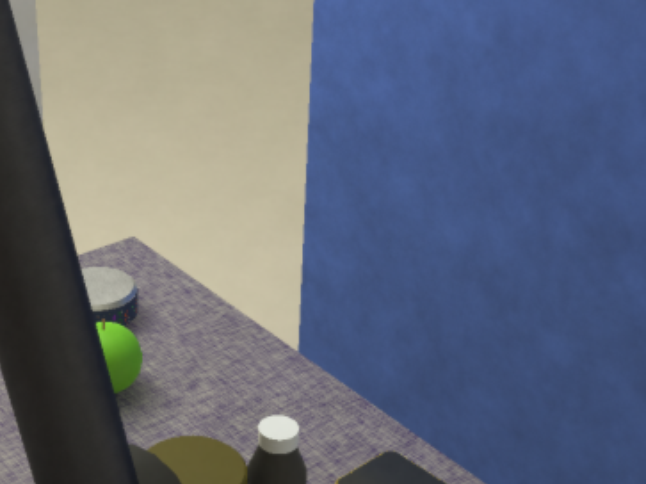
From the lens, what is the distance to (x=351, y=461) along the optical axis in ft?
3.72

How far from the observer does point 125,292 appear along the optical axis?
50.91 inches

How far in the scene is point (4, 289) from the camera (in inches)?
27.45

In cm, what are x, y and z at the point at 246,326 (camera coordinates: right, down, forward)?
(-7.8, 8.6, 131.4)

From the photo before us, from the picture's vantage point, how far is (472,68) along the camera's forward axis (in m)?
1.37

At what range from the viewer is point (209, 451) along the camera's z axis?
3.111 feet

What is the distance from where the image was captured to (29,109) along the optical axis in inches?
26.85

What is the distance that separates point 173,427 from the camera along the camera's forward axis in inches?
45.65

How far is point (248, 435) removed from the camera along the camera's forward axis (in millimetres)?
1157

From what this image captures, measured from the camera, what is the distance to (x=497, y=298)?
144.1 centimetres
